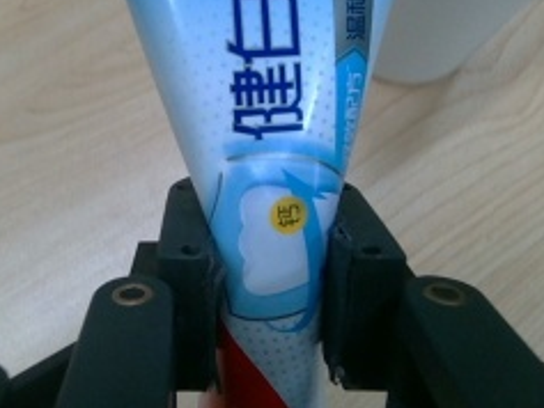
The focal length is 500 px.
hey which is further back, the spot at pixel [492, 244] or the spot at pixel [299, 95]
spot at pixel [492, 244]

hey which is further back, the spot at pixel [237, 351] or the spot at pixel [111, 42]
spot at pixel [111, 42]

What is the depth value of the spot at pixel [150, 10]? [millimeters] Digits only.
74

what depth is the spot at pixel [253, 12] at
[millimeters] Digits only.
74

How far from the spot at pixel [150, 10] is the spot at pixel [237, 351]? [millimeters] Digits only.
59

